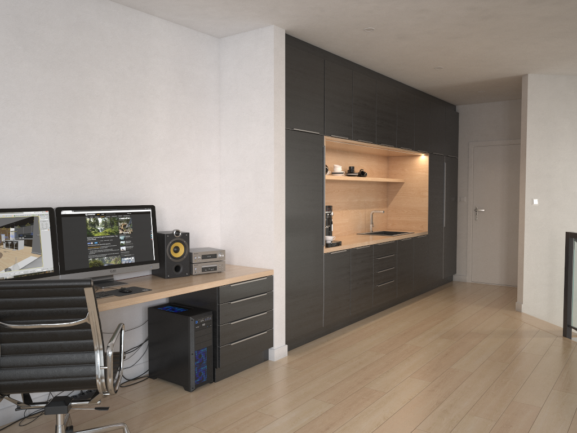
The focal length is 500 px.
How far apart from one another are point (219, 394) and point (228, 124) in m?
2.19

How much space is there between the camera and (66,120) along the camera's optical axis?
3.23m

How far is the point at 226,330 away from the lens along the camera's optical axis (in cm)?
363

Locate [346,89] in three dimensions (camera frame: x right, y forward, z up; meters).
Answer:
(0.57, 4.90, 1.24)

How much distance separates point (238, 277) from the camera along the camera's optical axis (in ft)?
12.2

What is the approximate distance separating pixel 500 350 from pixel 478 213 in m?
3.56

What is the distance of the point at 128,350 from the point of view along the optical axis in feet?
12.0

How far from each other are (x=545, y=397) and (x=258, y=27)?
11.3 feet

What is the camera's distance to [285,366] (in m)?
3.95

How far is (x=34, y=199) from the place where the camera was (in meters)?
3.08

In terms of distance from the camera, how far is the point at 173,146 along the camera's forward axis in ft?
12.9

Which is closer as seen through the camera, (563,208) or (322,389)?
(322,389)

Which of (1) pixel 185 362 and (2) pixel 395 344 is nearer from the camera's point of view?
(1) pixel 185 362

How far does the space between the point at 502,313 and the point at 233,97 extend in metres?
3.86

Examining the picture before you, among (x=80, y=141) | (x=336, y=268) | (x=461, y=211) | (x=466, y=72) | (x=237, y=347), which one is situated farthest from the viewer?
(x=461, y=211)

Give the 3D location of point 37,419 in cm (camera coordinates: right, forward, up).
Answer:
(-152, 303, -123)

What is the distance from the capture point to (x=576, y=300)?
4.64 meters

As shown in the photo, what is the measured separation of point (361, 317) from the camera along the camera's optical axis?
5395mm

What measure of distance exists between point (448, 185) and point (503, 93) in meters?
1.45

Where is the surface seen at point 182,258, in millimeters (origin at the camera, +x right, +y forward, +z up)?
(-780, 3691, -310)

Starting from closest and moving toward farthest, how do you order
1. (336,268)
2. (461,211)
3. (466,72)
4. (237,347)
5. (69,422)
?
(69,422)
(237,347)
(336,268)
(466,72)
(461,211)

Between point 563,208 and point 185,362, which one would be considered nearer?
point 185,362

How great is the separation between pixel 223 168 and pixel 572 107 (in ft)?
13.5
